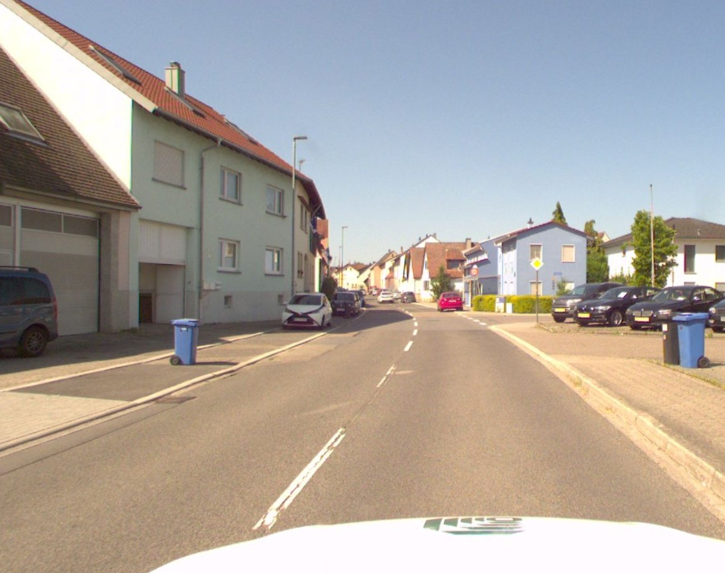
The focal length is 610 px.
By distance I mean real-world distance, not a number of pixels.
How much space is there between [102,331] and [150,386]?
981 cm

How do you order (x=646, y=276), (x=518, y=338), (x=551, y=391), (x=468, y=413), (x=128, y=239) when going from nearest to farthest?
(x=468, y=413), (x=551, y=391), (x=518, y=338), (x=128, y=239), (x=646, y=276)

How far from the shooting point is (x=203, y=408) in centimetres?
892

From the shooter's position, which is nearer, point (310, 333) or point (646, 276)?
point (310, 333)

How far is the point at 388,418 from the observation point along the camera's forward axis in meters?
7.27

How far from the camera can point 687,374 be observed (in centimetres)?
877

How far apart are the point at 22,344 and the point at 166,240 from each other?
9425mm

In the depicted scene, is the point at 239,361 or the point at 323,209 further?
the point at 323,209

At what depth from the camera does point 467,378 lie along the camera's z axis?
10.2m

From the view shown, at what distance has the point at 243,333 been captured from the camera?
21.6 metres

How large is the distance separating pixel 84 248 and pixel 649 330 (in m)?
17.0

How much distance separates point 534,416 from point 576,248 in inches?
1570

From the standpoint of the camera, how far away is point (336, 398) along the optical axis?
29.3 ft

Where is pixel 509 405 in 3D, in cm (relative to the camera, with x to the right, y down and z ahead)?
(197, 154, 775)

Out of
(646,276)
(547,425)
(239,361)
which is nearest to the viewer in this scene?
(547,425)

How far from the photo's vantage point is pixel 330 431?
6.75 metres

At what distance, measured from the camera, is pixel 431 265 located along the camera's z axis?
77757mm

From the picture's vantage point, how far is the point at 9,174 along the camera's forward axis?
16.2 m

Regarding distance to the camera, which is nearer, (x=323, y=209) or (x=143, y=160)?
(x=143, y=160)

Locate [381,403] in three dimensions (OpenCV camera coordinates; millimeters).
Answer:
(321, 1586, 8403)

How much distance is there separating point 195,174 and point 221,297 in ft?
16.0

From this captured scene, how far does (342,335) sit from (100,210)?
28.0ft

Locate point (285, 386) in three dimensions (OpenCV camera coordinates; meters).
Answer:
(-1.17, 1.63, 10.32)
